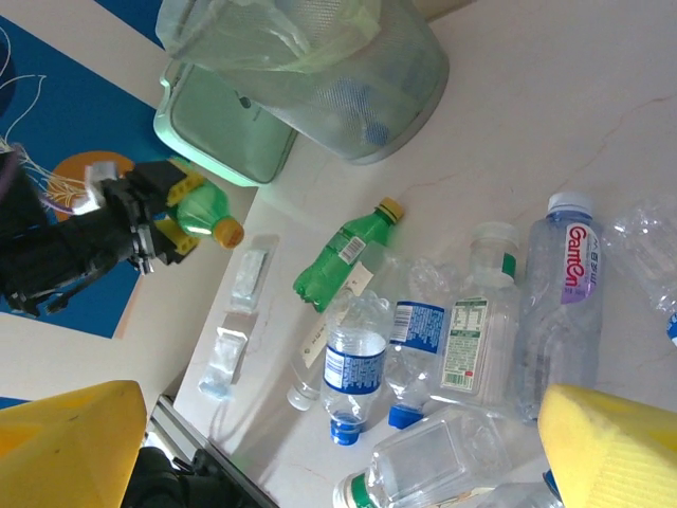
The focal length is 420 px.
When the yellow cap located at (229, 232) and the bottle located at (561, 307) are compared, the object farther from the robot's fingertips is the yellow cap.
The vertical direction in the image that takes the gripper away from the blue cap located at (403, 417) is up.
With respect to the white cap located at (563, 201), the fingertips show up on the left side of the frame.
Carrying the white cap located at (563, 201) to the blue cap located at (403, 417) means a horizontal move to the left in the frame.
